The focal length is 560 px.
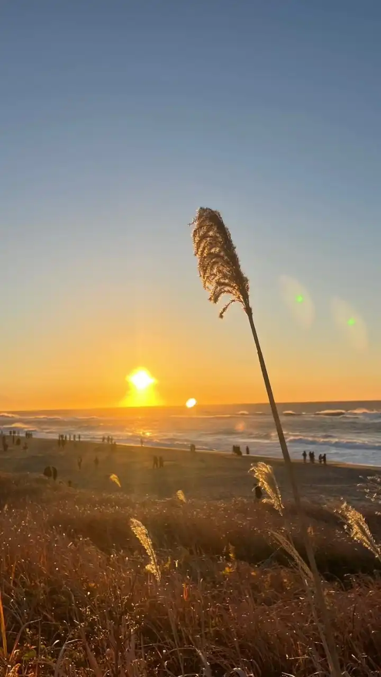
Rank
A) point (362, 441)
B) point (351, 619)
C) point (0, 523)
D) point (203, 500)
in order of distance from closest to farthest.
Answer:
point (351, 619), point (0, 523), point (203, 500), point (362, 441)

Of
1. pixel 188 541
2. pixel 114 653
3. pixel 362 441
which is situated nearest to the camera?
pixel 114 653

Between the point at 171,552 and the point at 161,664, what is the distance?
5440 mm

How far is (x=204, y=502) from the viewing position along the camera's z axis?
16.4 metres

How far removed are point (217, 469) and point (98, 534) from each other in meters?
26.7

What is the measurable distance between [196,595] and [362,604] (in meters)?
1.56

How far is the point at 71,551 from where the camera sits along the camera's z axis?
699 cm

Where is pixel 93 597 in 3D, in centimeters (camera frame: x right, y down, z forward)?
(-94, 252, 541)

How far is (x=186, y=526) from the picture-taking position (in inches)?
437

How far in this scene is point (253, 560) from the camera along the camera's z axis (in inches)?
389

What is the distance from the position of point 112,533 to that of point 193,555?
257 centimetres

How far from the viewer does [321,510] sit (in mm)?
15594

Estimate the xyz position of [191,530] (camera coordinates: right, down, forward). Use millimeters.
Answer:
(16, 3763, 10898)

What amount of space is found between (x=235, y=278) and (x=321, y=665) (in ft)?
10.8

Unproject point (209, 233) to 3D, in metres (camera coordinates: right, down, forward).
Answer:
(0.09, -0.53, 2.79)

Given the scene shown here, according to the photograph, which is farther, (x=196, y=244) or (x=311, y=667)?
(x=311, y=667)

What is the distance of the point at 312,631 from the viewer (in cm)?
454

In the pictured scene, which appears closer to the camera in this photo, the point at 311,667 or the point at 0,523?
the point at 311,667

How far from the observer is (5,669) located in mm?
3668

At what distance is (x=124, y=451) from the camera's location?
162ft

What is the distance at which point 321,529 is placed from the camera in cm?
1205

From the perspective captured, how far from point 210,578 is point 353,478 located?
27.8 meters

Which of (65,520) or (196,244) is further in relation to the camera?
(65,520)
